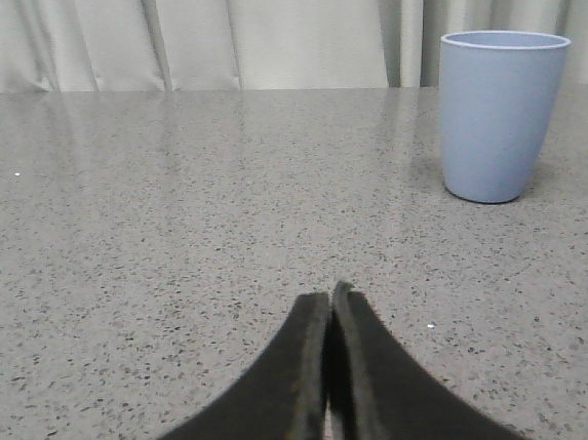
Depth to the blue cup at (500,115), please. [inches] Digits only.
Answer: 12.2
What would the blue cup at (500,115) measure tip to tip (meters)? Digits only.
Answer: 0.120
